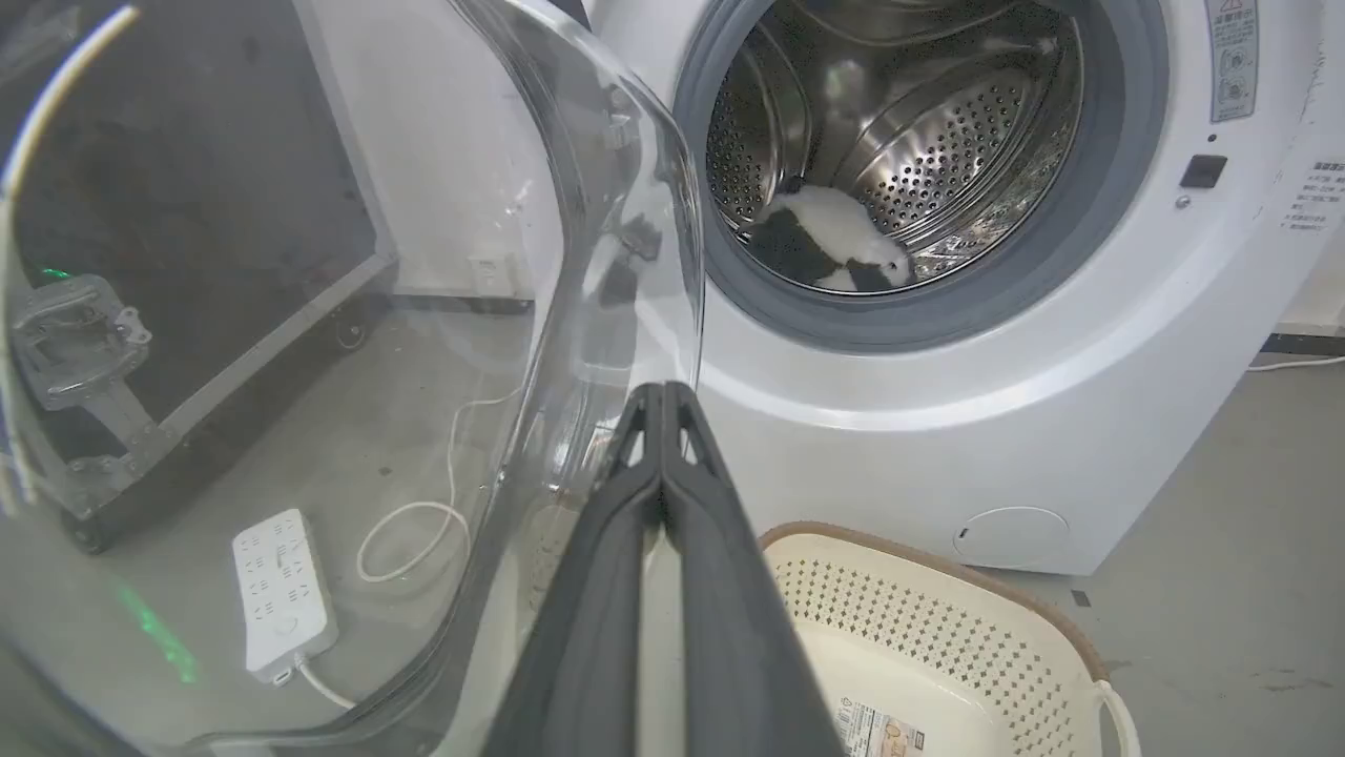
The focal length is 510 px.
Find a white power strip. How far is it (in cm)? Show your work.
Position in the image: (280, 582)
Edges: (243, 607), (322, 587)
Size in pixels = √((322 - 243)² + (607 - 587)²) = 81 px
True size ≈ 10.0 cm
Depth = focal length × true size / size in pixels = 510 × 10.0 / 81 = 63.0 cm
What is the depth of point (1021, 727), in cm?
45.2
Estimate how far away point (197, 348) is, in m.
0.754
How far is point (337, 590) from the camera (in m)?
0.667
